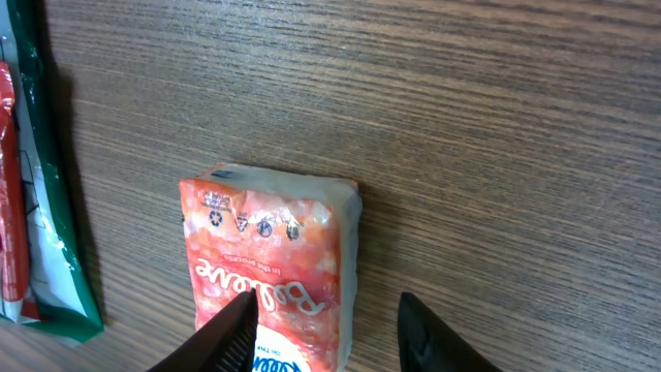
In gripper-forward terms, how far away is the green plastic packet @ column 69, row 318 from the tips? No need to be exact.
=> Estimated 7 centimetres.
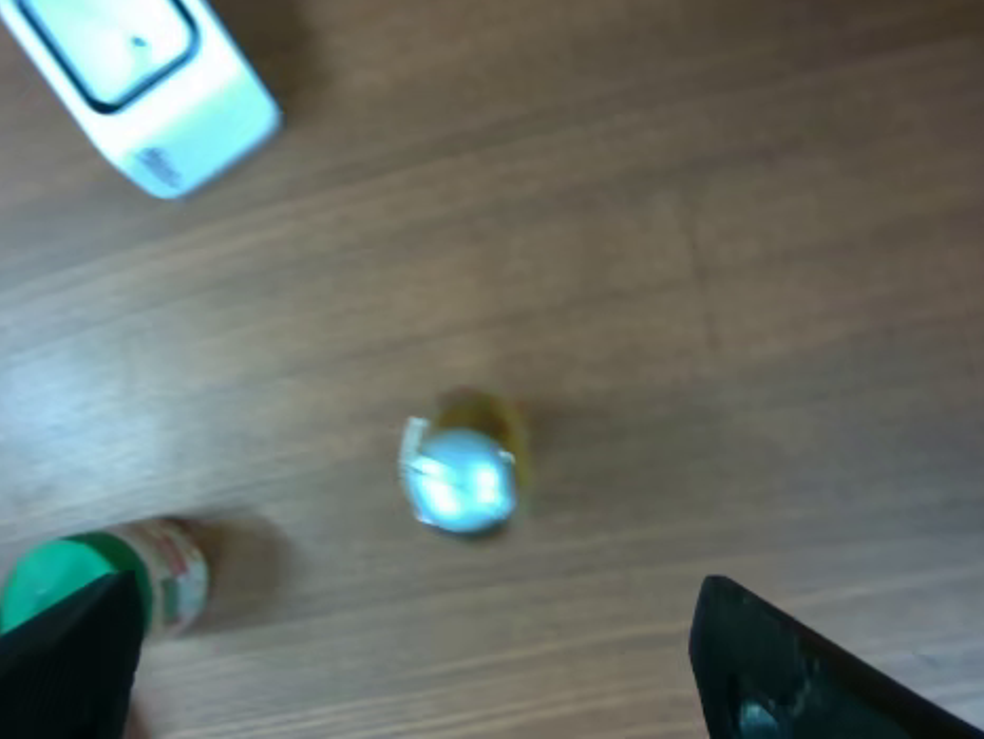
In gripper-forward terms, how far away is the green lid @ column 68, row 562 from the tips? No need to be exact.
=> Estimated 17 centimetres.
